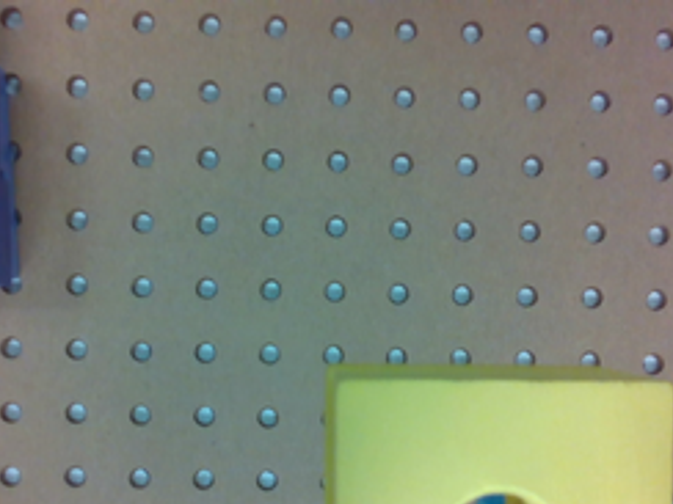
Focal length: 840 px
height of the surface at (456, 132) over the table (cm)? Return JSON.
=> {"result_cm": 0.0}
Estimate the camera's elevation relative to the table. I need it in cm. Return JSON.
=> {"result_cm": 33.4}
